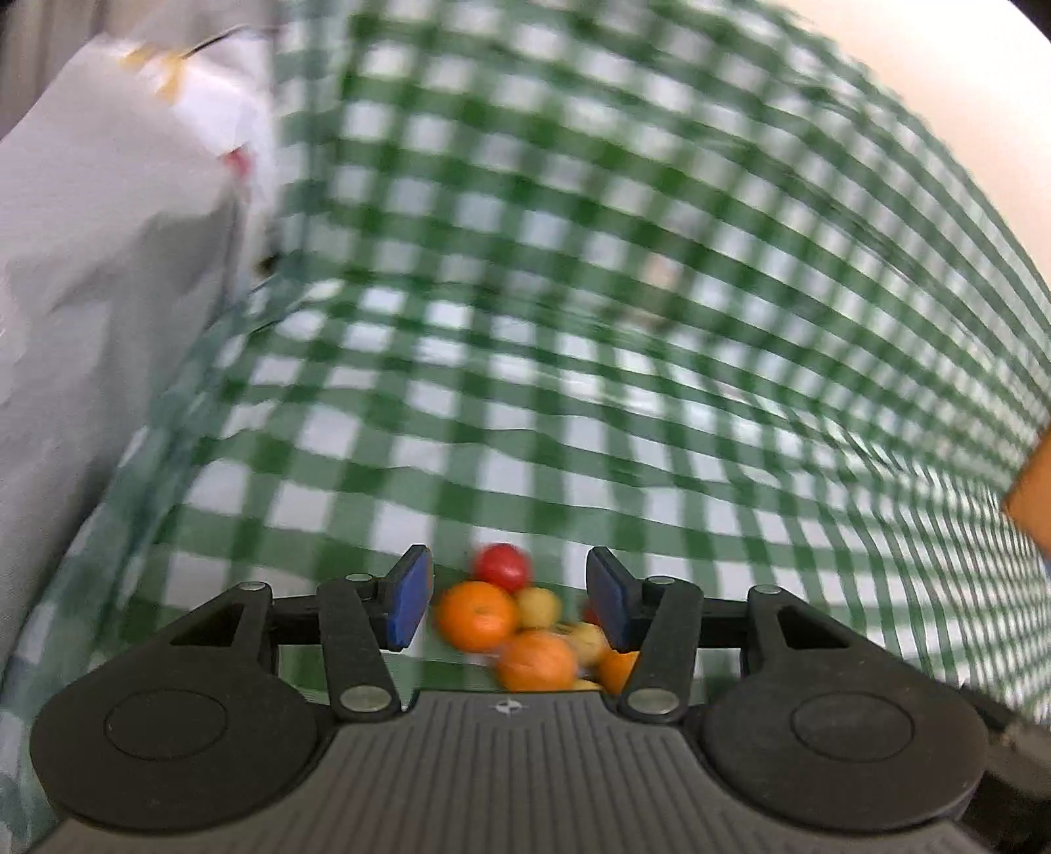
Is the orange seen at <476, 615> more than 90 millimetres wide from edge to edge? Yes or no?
No.
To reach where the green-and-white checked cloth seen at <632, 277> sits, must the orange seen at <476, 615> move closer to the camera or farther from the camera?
farther
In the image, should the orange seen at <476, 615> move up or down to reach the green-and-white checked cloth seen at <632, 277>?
up
